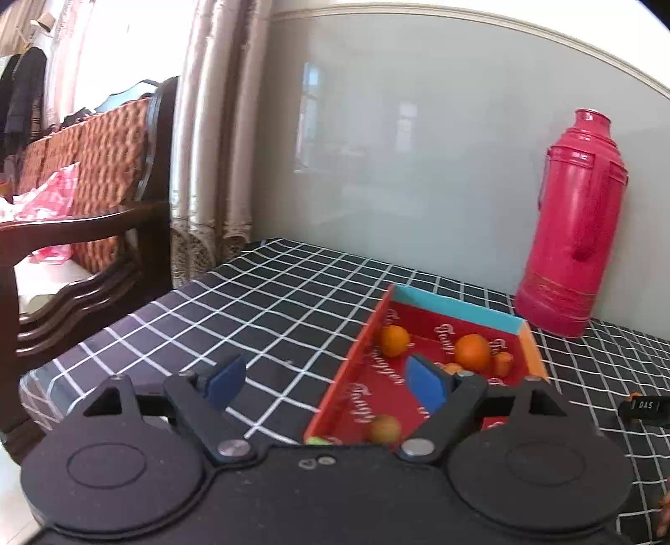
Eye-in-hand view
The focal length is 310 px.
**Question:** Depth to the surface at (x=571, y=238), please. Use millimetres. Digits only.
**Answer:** 341

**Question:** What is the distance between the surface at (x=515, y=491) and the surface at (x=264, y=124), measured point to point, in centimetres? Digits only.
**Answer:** 72.5

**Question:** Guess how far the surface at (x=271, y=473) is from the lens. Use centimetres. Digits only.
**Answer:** 5.2

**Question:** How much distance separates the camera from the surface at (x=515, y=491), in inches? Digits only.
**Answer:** 1.6

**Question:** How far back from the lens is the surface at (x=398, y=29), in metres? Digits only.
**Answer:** 0.456

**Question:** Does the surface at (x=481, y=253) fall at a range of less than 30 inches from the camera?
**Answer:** Yes.

